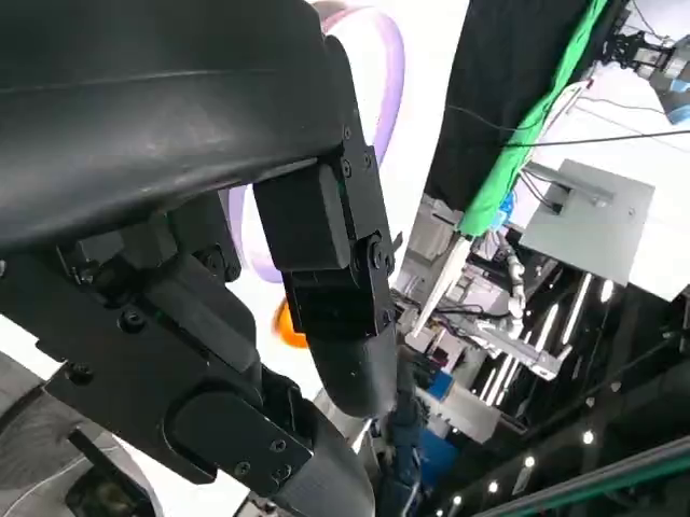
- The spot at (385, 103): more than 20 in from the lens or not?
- No.
